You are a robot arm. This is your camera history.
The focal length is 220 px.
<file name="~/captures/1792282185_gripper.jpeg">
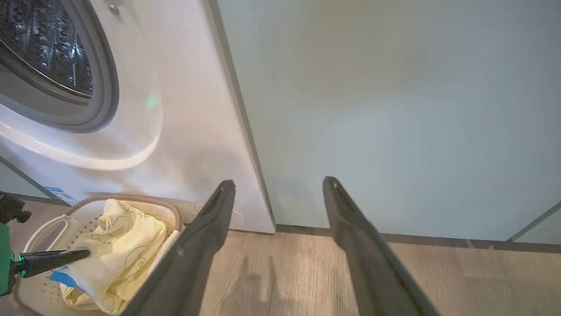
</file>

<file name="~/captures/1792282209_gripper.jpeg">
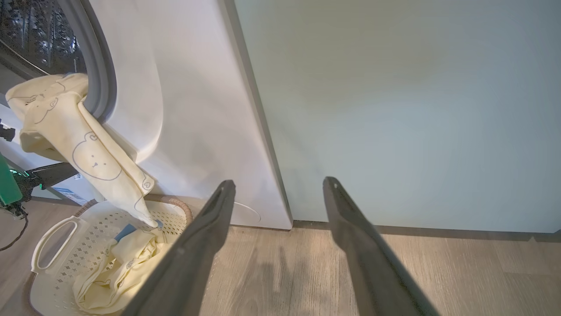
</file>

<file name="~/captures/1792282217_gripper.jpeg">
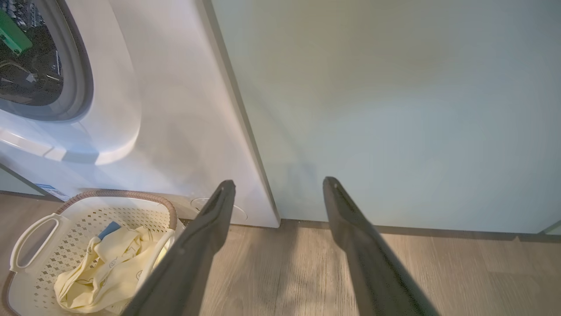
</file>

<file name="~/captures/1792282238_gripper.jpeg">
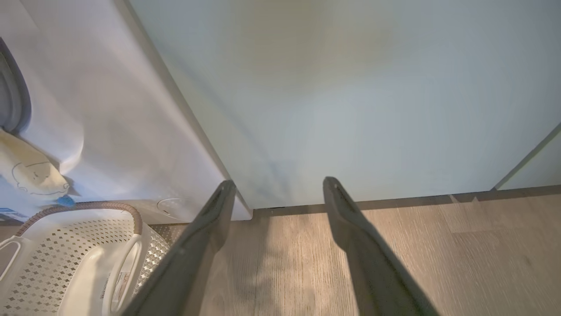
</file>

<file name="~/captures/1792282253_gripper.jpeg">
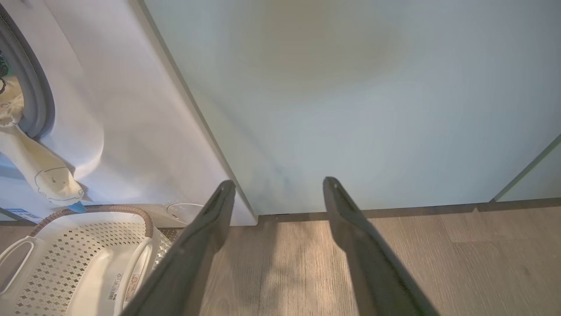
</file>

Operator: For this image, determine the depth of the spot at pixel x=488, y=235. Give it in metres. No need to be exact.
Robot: 0.41 metres or so.
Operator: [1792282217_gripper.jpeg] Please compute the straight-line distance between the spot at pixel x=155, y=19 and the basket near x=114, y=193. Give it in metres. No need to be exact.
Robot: Somewhere around 0.38 metres.
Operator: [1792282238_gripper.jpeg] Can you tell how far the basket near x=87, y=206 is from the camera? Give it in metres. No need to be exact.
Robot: That's 0.38 metres.
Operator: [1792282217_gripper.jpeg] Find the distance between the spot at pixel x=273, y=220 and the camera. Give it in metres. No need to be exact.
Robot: Looks like 0.42 metres.
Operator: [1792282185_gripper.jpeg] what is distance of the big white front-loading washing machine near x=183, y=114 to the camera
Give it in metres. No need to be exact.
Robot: The camera is 0.25 metres from the big white front-loading washing machine near x=183, y=114.
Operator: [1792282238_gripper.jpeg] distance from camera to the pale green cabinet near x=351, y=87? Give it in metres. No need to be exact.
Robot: Maybe 0.19 metres.
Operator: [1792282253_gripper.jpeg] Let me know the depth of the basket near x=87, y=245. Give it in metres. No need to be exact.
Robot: 0.47 metres from the camera.
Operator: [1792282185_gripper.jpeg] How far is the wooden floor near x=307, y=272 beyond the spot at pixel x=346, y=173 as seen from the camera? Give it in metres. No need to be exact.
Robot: Looks like 0.15 metres.
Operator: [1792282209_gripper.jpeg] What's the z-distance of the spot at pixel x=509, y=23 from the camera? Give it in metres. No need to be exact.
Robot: I'd estimate 0.13 metres.
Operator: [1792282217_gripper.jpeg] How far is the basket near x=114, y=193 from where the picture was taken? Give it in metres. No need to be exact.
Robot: Close to 0.41 metres.
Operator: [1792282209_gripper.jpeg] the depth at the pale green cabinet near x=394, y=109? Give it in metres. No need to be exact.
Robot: 0.19 metres from the camera.
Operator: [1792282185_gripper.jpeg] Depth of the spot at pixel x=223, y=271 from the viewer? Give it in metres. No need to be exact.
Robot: The camera is 0.46 metres from the spot at pixel x=223, y=271.
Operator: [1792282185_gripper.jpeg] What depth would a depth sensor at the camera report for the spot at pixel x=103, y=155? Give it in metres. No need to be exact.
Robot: It's 0.38 metres away.
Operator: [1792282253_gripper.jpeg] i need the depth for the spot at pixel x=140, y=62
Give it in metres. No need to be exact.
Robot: That's 0.18 metres.
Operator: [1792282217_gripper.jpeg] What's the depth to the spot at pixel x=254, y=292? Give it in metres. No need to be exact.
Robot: I'd estimate 0.40 metres.
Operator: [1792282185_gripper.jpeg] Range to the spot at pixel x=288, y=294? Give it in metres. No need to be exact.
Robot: 0.42 metres or so.
